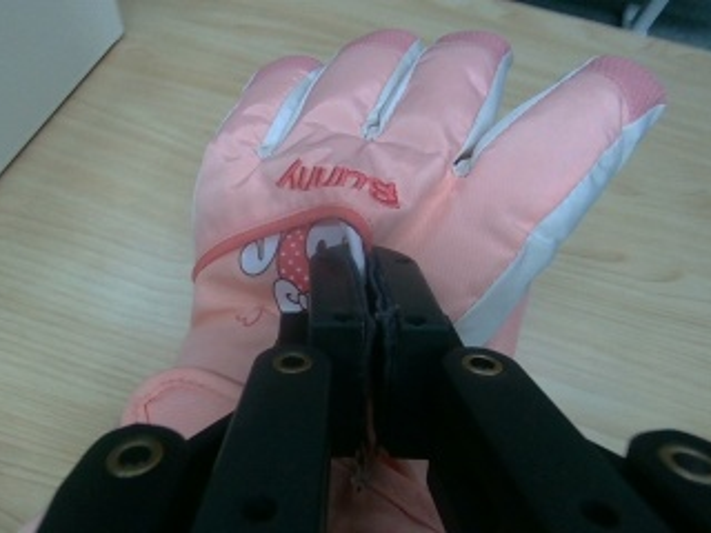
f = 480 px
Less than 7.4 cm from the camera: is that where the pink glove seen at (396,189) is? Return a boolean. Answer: False
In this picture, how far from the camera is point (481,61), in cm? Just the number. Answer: 16.0
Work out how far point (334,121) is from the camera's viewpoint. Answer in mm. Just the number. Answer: 164
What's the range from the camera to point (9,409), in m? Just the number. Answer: 0.207
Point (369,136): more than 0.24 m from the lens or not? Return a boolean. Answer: False
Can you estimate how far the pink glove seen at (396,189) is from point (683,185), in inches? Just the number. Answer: 11.9
